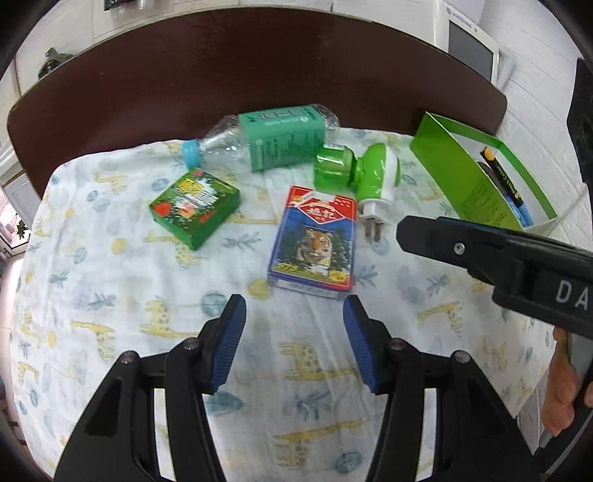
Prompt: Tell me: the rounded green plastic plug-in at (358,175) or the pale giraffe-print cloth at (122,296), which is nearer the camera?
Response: The pale giraffe-print cloth.

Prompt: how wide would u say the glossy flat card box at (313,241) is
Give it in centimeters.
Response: 5.7 centimeters.

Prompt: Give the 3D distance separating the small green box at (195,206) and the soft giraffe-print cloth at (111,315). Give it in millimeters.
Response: 113 millimeters.

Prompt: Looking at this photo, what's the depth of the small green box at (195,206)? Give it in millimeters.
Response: 165 millimeters.

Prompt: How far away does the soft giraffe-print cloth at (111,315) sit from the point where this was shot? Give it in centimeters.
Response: 12.3 centimeters.

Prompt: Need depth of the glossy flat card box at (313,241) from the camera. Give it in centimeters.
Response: 16.1 centimeters.

